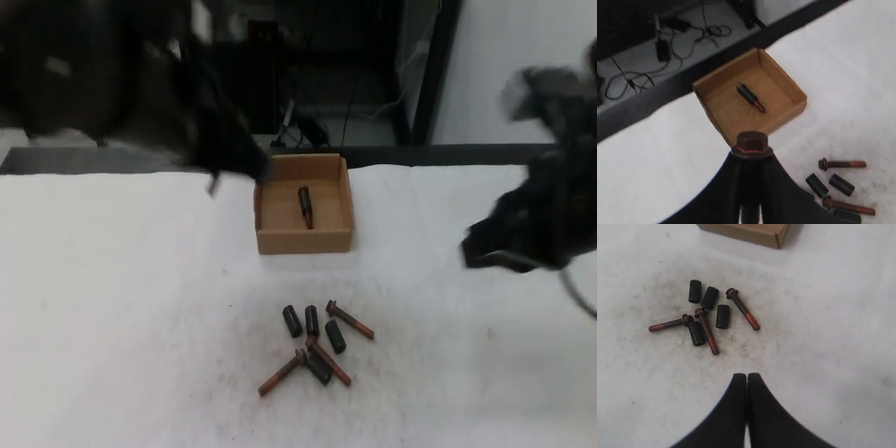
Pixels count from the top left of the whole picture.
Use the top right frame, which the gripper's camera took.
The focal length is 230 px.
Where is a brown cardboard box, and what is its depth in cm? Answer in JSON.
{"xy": [779, 119], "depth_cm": 38.9}
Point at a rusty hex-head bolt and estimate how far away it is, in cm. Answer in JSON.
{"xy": [752, 141], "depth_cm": 10.8}
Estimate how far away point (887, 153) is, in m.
0.39
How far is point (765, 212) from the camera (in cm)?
9.9
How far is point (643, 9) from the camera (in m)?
1.60
